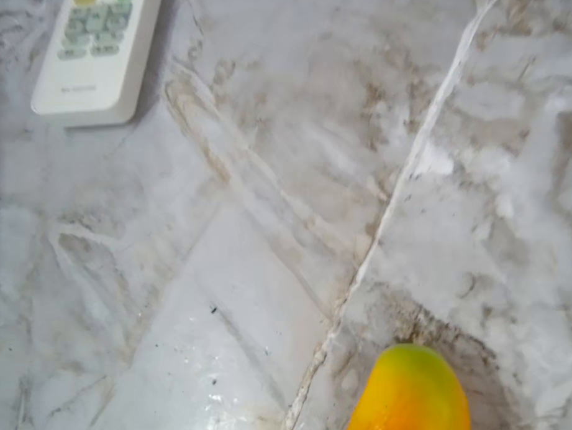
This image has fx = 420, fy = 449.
distance from camera to point column 184, row 188?
0.231 m.
How far does point column 33, row 222 lie from the point of view of this shot?
0.254 m.
How far away does point column 505, row 182 sit from the point where this was shot?
0.176 m.
